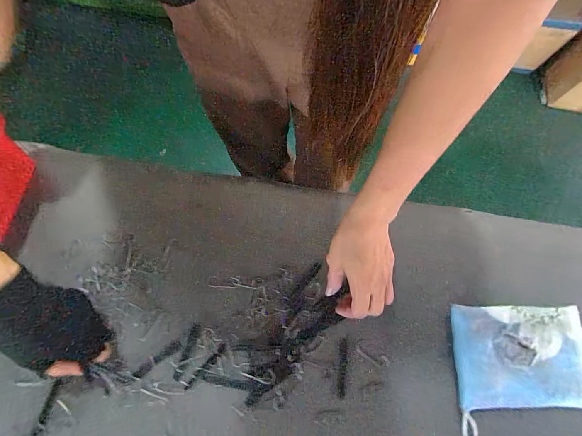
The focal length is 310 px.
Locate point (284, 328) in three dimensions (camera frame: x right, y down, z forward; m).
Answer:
(-0.008, 0.143, 0.401)

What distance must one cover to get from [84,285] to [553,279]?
63.3cm

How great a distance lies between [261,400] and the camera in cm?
37.8

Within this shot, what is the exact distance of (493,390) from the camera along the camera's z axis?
0.364 metres

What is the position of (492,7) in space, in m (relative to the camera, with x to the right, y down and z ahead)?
(0.133, -0.140, 0.207)

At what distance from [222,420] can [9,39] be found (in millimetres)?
465

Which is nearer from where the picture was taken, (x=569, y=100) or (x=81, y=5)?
(x=81, y=5)

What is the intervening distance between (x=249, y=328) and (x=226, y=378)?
6.4 centimetres

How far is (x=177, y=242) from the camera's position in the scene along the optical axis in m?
0.425

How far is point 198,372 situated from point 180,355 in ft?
0.102

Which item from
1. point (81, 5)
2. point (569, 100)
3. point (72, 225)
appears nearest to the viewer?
point (81, 5)

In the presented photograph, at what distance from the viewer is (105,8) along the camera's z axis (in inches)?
13.24

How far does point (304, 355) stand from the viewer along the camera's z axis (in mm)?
394

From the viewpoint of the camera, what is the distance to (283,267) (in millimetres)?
422

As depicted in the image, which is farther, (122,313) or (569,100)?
(569,100)

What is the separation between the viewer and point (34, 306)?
0.317 m

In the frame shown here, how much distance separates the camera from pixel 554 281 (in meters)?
0.433

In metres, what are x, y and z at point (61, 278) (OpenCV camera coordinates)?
(-0.299, 0.078, 0.404)

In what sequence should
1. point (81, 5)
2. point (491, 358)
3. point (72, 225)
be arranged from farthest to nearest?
1. point (72, 225)
2. point (491, 358)
3. point (81, 5)

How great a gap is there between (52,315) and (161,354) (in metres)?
0.127

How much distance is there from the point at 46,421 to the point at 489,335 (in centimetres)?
54.1

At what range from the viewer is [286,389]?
0.382 metres

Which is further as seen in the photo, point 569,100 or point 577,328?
point 569,100
